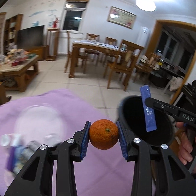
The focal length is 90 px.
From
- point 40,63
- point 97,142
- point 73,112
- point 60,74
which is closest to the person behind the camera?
point 97,142

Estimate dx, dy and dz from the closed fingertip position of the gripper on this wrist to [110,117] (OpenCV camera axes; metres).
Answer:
(0.178, 0.244, 1.201)

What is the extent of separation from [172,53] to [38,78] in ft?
18.415

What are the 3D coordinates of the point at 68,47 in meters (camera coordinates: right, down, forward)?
(-0.666, -1.139, 1.796)

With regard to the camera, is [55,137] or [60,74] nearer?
[55,137]

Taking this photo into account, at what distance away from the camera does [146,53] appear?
116.92 inches

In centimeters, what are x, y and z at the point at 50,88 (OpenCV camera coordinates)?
(-87.4, -18.2, 155.0)

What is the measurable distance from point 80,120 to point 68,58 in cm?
208.9

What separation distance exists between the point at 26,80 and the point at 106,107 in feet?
5.363

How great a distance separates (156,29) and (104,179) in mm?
4191

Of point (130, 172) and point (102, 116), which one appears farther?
point (102, 116)

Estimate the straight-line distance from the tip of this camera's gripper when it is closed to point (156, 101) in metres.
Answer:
0.119

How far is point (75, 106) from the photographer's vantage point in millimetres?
301

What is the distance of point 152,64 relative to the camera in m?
2.270

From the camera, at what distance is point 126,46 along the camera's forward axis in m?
1.373

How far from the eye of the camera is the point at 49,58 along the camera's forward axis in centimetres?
260.5

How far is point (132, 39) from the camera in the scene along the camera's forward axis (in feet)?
9.463

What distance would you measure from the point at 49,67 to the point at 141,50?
7.497 ft

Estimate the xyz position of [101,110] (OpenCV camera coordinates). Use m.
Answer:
(0.046, 0.190, 1.400)

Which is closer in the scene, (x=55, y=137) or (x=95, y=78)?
(x=55, y=137)

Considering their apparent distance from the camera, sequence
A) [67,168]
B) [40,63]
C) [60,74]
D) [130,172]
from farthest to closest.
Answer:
[40,63] > [60,74] > [130,172] > [67,168]

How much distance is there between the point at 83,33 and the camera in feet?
8.828

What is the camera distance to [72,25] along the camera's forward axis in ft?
8.192

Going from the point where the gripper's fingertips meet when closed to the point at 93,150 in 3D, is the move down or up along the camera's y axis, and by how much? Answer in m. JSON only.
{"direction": "down", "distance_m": 0.088}

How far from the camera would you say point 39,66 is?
86.96 inches

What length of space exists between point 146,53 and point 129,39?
87.5 cm

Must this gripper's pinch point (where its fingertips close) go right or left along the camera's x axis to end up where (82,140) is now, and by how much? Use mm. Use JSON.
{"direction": "left", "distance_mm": 25}
